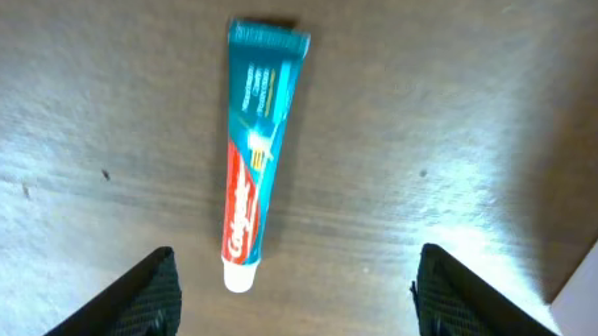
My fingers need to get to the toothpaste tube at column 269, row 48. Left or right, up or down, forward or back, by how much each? left: 0.013 m, up: 0.019 m and forward: 0.105 m
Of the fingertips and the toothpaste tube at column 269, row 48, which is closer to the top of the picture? the toothpaste tube at column 269, row 48
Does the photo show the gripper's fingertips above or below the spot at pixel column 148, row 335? above
